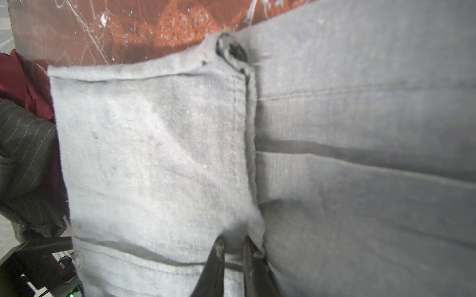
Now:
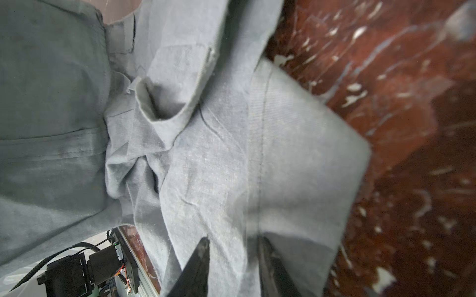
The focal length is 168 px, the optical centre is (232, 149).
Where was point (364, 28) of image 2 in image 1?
out of view
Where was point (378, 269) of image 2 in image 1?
out of view
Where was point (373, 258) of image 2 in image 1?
moved
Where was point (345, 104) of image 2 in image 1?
moved
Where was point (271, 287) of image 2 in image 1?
on the gripper
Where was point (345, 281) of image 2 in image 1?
out of view
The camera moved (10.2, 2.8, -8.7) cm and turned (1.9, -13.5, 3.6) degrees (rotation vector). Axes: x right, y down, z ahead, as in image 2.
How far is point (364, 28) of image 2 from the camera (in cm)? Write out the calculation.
Same point in image 1: out of view, so can't triangulate
Depth by eye ≈ 5.4 cm
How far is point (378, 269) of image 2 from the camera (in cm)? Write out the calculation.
Same point in image 1: out of view, so can't triangulate
Depth by eye ≈ 6.0 cm
